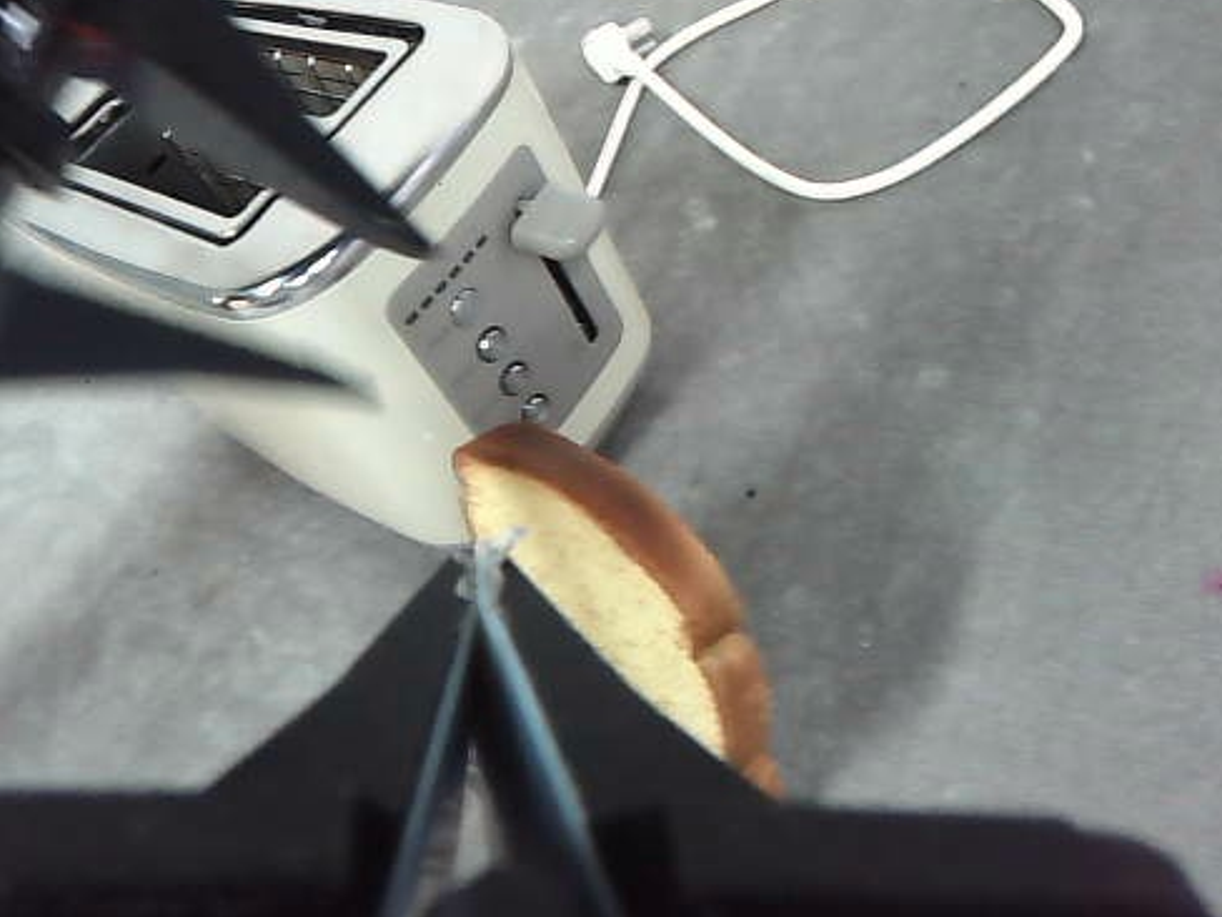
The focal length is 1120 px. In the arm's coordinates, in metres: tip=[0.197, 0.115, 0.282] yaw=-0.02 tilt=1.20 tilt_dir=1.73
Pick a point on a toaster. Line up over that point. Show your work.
Toaster: pixel (464, 339)
Spot straight below the gripper: below the picture
Offset right in the picture ≈ -0.076 m
Offset up in the picture ≈ 0.213 m
Picture right, in the arm's axes = (cos(yaw), sin(yaw)) = (cos(-0.02), sin(-0.02)) = (1.000, -0.020)
Picture up, in the arm's axes = (-sin(yaw), cos(yaw)) = (0.020, 1.000)
Move = offset right * picture right + offset up * picture up = -0.076 * (1.000, -0.020) + 0.213 * (0.020, 1.000) = (-0.072, 0.215) m
New position = tip + move = (0.197, 0.115) + (-0.072, 0.215) = (0.125, 0.330) m
Distance to move = sqrt((-0.072)^2 + 0.215^2) = 0.227 m
Lined up before moving (within 0.02 m)? 0.227 >= 0.02, so no
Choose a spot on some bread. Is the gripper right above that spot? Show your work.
Bread: pixel (609, 552)
Spot straight below the gripper: below the picture
Offset right in the picture ≈ -0.027 m
Offset up in the picture ≈ 0.104 m
Picture right, in the arm's axes = (cos(yaw), sin(yaw)) = (cos(-0.02), sin(-0.02)) = (1.000, -0.020)
Picture up, in the arm's axes = (-sin(yaw), cos(yaw)) = (0.020, 1.000)
Move = offset right * picture right + offset up * picture up = -0.027 * (1.000, -0.020) + 0.104 * (0.020, 1.000) = (-0.025, 0.105) m
New position = tip + move = (0.197, 0.115) + (-0.025, 0.105) = (0.172, 0.220) m
Distance to move = sqrt((-0.025)^2 + 0.105^2) = 0.108 m
Lined up (within 0.02 m)? 0.108 >= 0.02, so no
